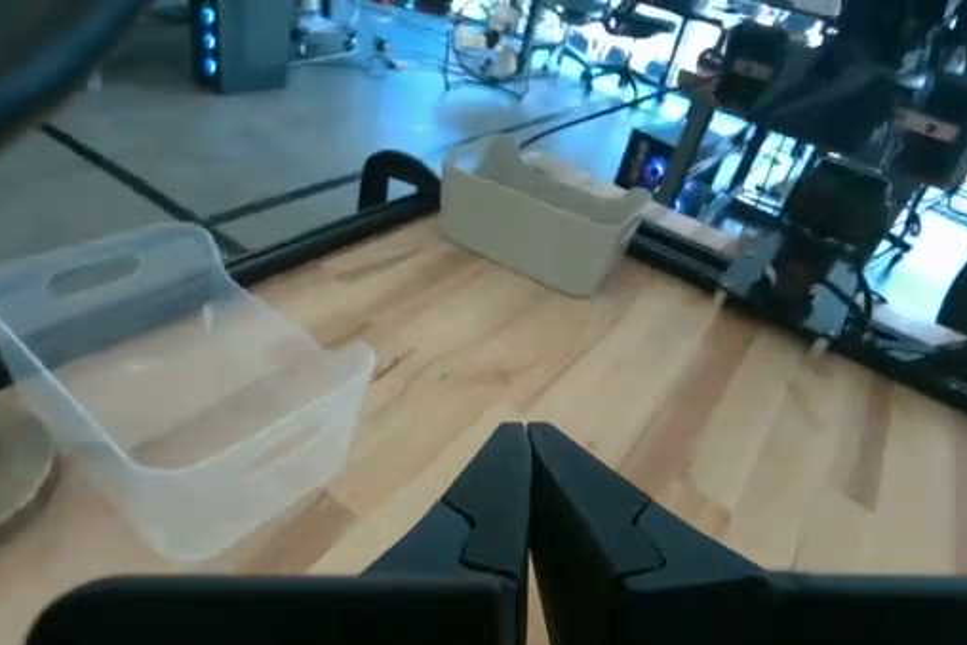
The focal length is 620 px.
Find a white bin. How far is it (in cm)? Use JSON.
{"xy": [195, 402], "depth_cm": 40.4}
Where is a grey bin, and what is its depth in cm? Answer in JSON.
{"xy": [526, 217], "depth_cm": 58.8}
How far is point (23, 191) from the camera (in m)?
2.059
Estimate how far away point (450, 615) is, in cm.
3.5
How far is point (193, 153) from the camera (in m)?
2.535
